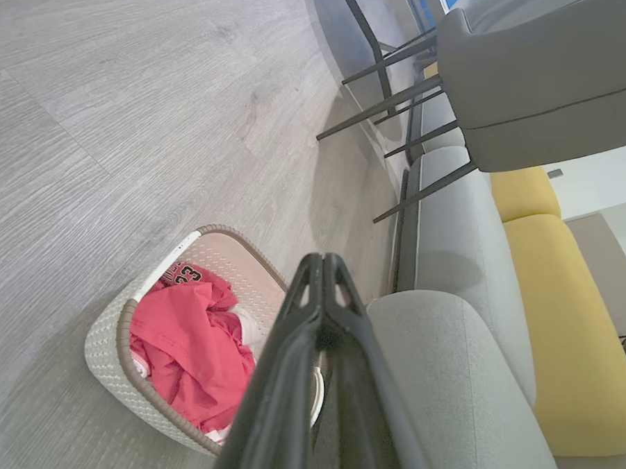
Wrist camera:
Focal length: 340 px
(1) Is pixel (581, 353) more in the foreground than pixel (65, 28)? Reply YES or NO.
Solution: NO.
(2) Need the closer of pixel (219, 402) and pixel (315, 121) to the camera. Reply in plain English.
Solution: Between pixel (219, 402) and pixel (315, 121), the one closer to the camera is pixel (219, 402).
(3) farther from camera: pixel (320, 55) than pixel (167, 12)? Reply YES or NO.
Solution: YES.
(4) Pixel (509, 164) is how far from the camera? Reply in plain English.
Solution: The estimated depth of pixel (509, 164) from the camera is 1011 millimeters.
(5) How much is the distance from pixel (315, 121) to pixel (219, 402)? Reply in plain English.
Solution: The Euclidean distance from pixel (315, 121) to pixel (219, 402) measures 883 millimeters.
